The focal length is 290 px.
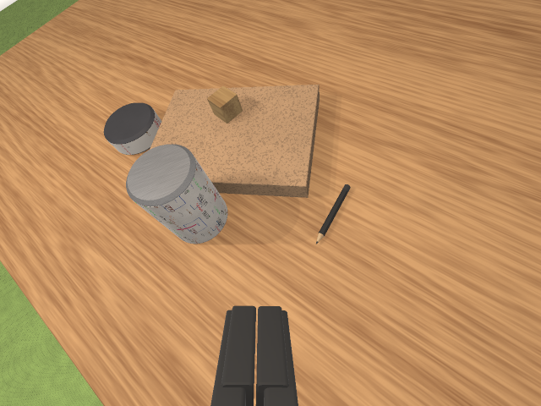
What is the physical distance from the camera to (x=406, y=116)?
0.397 metres

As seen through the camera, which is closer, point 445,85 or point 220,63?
point 445,85

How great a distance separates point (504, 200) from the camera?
0.319 meters

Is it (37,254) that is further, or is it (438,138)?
(37,254)

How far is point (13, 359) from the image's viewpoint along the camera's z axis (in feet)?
4.277

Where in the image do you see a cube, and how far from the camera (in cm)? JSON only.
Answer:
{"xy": [225, 104], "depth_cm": 38.9}

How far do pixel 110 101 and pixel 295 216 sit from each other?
429 mm

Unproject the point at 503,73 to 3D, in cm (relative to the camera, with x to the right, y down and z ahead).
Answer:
(32.4, -18.0, 40.1)

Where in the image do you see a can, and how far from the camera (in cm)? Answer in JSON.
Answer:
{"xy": [177, 193], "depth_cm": 27.1}

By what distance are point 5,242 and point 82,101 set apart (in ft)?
0.933

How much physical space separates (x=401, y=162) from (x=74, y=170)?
0.494m

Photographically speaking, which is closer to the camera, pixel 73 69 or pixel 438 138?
pixel 438 138

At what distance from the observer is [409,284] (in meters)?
0.296

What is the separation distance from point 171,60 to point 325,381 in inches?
23.11

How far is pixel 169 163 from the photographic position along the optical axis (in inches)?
11.29

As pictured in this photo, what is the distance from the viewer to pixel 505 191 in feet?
1.060

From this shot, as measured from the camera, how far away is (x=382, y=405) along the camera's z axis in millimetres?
254

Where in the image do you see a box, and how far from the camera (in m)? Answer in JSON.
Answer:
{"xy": [249, 139], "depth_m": 0.391}

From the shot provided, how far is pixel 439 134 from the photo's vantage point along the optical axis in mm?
373

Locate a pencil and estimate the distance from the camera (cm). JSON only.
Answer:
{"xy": [333, 212], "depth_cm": 34.1}

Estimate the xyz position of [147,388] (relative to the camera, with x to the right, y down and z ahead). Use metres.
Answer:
(-0.126, 0.190, 0.295)
